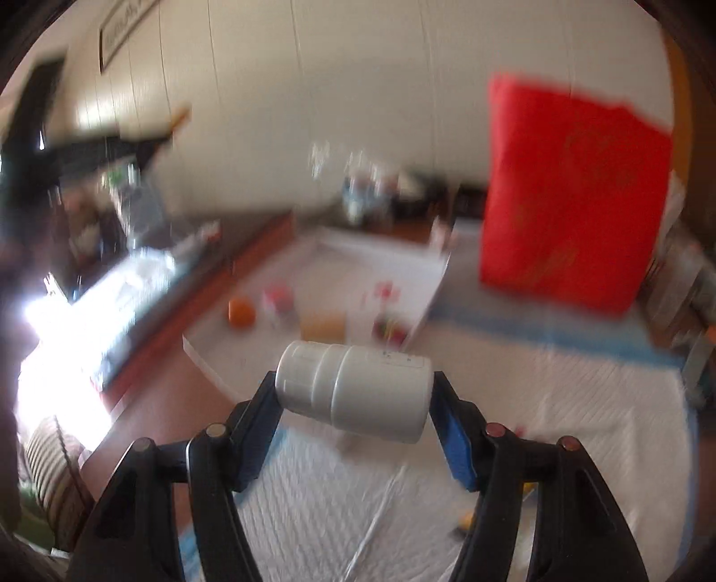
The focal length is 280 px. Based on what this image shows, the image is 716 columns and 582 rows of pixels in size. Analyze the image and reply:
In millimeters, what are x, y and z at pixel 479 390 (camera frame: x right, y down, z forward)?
(131, 93, 262)

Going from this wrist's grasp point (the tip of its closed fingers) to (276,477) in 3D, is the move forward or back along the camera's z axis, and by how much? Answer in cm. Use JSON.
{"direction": "forward", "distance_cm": 8.3}

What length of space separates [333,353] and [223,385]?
24.1 centimetres

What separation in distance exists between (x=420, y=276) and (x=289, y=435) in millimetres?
295

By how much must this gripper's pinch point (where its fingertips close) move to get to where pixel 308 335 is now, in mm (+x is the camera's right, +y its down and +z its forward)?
(-52, -1, 162)

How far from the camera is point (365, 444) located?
9.22 inches

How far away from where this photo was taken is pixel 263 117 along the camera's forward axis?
775 mm

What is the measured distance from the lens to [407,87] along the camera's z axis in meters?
0.569

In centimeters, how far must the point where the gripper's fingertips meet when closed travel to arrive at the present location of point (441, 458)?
15.5

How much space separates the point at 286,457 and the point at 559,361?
1.069ft

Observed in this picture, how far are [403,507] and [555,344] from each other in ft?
0.879

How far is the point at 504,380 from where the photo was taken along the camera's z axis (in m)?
0.264

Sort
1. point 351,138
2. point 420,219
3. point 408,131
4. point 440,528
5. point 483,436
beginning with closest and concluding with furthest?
point 483,436 → point 440,528 → point 420,219 → point 408,131 → point 351,138

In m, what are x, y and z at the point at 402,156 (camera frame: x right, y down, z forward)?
(0.134, -0.424, 0.713)

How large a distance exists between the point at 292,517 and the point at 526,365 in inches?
11.51

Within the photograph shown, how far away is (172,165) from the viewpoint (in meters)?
1.073

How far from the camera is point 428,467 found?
0.209 m

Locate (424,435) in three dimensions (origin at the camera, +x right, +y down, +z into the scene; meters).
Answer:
(0.065, 0.125, 0.234)

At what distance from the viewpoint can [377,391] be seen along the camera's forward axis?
0.093 metres

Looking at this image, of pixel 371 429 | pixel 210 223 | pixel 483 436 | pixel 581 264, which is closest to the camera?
pixel 483 436

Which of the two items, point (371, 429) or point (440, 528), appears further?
point (440, 528)

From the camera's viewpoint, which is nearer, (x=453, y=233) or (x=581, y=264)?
(x=581, y=264)

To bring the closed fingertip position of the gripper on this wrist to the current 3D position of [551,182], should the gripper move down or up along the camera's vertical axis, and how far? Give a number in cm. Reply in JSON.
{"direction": "up", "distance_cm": 17.4}

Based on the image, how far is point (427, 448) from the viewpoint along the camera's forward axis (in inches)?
8.79

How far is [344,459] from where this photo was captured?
22.4cm

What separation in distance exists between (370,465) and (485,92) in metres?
0.804
